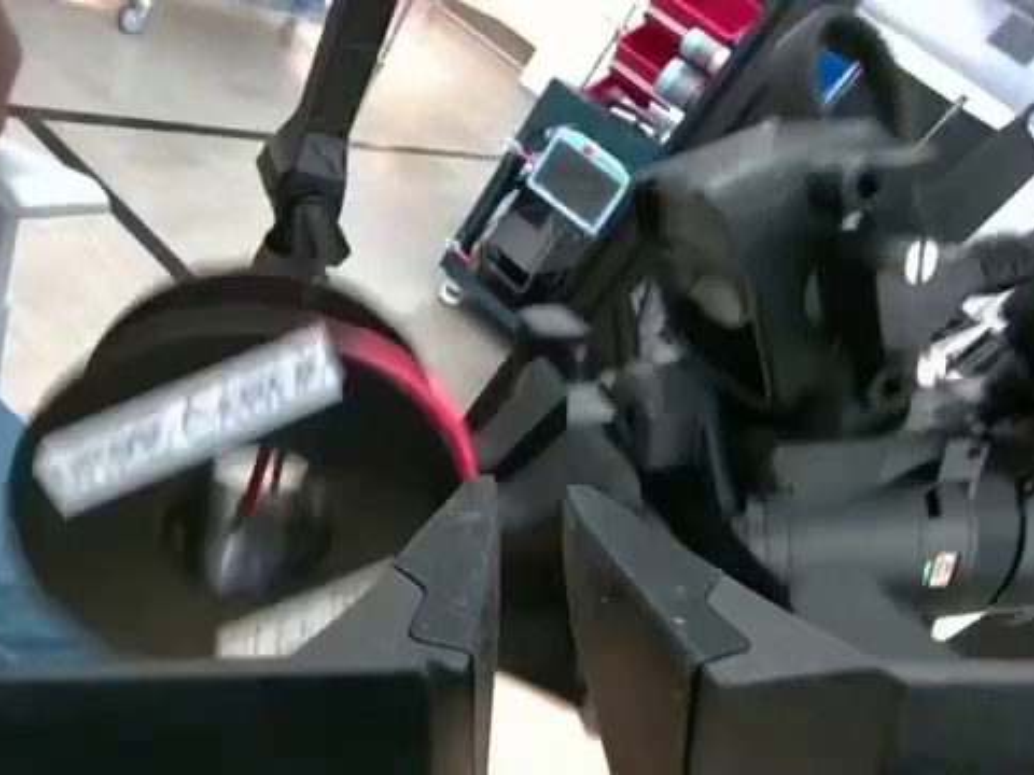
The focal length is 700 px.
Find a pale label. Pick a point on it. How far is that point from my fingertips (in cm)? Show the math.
Where the fingertips would meet: pixel (534, 509), depth: about 10.9 cm
Pale label: pixel (207, 433), depth: about 9.5 cm
Ahead = object depth - fingertip depth = 9.5 - 10.9 = -1.4 cm
Right of the fingertips: about -4.6 cm
Down from the fingertips: about -1.3 cm
Total distance = sqrt(ahead^2 + right^2 + down^2) = sqrt((-1.4)^2 + (-4.6)^2 + (-1.3)^2) = 5.0 cm
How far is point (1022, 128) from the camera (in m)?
3.292
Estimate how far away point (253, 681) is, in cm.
3.4
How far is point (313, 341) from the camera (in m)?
0.094
